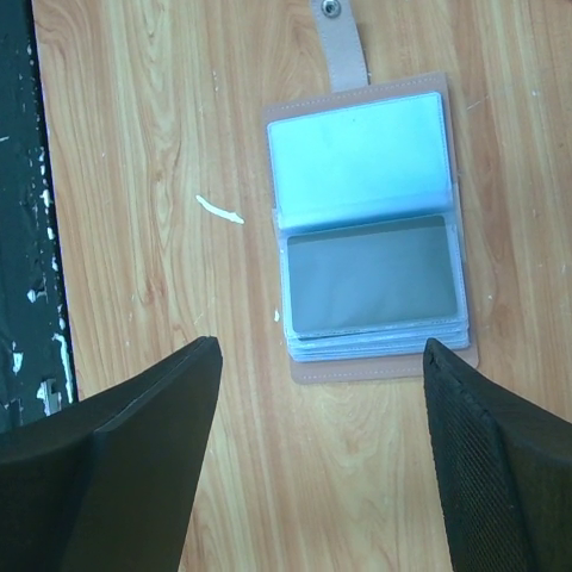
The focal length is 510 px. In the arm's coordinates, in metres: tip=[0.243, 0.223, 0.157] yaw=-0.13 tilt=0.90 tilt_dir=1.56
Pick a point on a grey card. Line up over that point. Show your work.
Grey card: pixel (372, 280)
Where the gripper would land: (359, 327)
Offset right in the picture: about 0.007 m
Offset up in the picture: about 0.024 m
Picture right, in the arm's axes = (cos(yaw), sin(yaw)) = (cos(-0.13), sin(-0.13)) = (0.992, -0.130)
Picture up, in the arm's axes = (-sin(yaw), cos(yaw)) = (0.130, 0.992)
Move = offset right * picture right + offset up * picture up = 0.007 * (0.992, -0.130) + 0.024 * (0.130, 0.992) = (0.010, 0.023) m
Goal = tip + move = (0.243, 0.223) + (0.010, 0.023) = (0.253, 0.246) m
Distance to move = sqrt(0.010^2 + 0.023^2) = 0.025 m
Lined up to begin with (within 0.02 m)? 0.025 >= 0.02, so no
